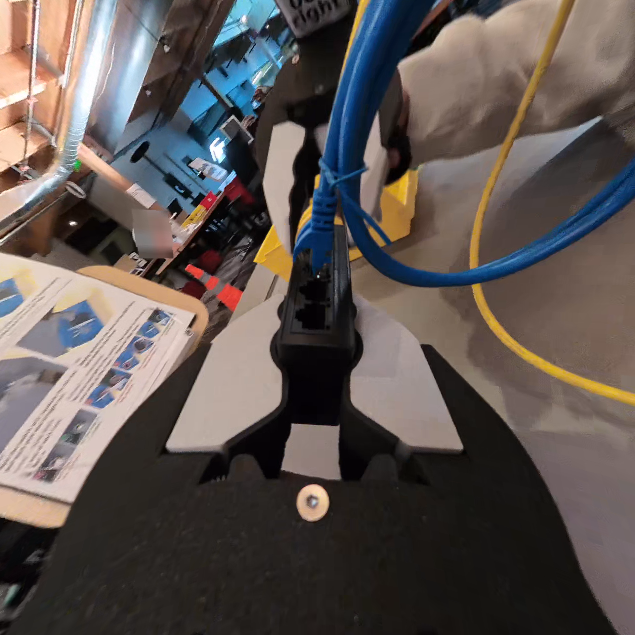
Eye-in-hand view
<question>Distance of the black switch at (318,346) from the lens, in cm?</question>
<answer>8.0 centimeters.</answer>
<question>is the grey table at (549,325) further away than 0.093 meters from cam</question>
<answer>Yes.</answer>
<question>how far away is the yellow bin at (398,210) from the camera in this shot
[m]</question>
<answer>0.377 meters.</answer>
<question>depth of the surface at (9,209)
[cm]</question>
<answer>402.0 centimeters.</answer>
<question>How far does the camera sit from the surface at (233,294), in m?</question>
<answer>2.060 meters.</answer>
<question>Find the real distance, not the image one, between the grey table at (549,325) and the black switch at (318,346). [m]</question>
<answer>0.230 meters.</answer>
